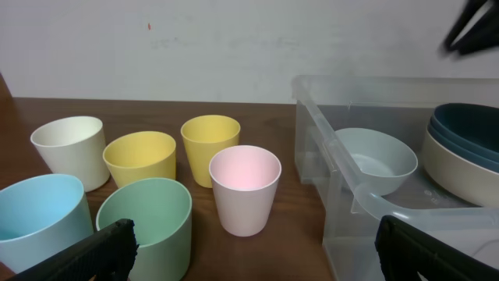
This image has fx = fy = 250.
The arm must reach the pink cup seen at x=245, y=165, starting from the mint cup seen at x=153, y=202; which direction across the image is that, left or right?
Right
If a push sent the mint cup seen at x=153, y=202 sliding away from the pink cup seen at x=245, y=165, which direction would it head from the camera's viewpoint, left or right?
Left
